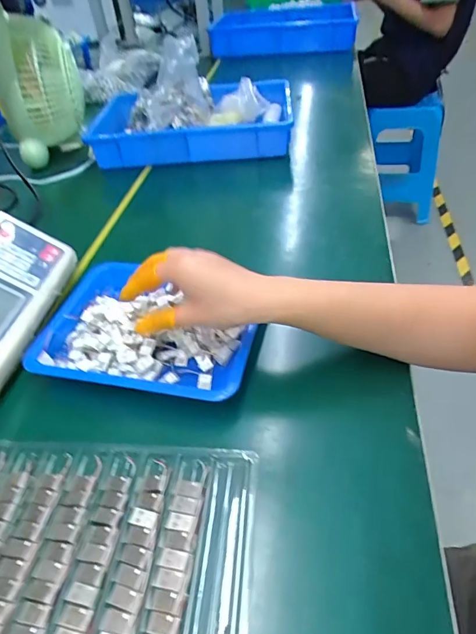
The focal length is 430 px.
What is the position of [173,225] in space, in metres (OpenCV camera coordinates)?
(-0.118, -0.167, 0.795)

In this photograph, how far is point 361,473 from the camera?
0.341m

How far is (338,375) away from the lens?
41.9 centimetres

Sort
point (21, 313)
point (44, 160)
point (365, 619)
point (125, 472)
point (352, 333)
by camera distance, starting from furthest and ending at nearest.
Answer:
1. point (44, 160)
2. point (21, 313)
3. point (352, 333)
4. point (125, 472)
5. point (365, 619)

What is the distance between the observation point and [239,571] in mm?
290

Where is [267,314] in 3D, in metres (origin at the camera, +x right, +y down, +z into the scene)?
(0.025, -0.002, 0.359)

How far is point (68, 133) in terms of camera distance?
819 millimetres

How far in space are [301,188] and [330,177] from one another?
4.7cm

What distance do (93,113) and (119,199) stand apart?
15.35 inches

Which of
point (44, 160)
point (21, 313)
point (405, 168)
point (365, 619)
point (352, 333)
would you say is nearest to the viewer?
point (365, 619)

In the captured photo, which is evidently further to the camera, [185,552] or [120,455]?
[120,455]

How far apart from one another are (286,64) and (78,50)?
637 mm

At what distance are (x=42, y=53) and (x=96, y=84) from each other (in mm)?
360

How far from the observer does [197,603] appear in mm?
274

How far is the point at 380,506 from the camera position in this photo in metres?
0.318

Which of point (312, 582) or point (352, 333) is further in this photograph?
point (352, 333)

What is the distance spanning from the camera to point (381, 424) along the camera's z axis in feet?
1.202

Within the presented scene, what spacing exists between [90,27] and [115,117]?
659 millimetres

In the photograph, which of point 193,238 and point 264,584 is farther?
point 193,238

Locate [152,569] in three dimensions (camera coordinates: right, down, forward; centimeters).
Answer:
(-5.7, 16.9, 29.0)

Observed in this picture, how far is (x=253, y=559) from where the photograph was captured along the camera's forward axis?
0.295m

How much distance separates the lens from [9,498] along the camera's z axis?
0.336 m

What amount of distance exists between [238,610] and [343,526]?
0.295 ft
